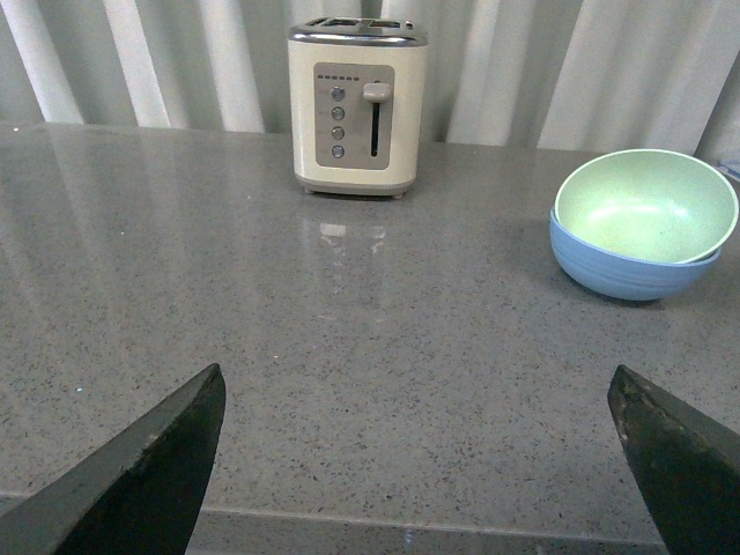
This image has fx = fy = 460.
Compute the distance along the gripper's forward axis from the finger tips to the green bowl near (645, 205).
A) 0.187 metres
B) 1.012 metres
C) 0.577 metres
D) 0.329 metres
D)
Sideways distance, fingertips to the green bowl near (645, 205)?
A) right: 0.249 metres
B) left: 0.249 metres
A)
Sideways distance, fingertips to the blue bowl near (618, 276)?
A) right: 0.183 metres
B) left: 0.183 metres
A)
Along the approach direction, how far must the gripper still advance to reach the blue bowl near (618, 276)?
A) 0.108 metres
B) 0.498 metres
C) 0.232 metres
C)
